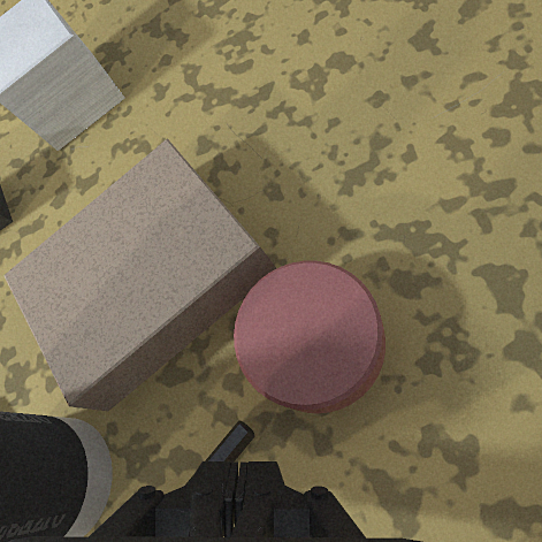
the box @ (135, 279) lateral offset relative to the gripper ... 3.9 centimetres left
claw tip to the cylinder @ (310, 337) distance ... 5.0 centimetres
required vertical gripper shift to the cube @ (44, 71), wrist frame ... 15.0 centimetres up
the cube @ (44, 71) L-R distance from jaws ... 8.7 centimetres left
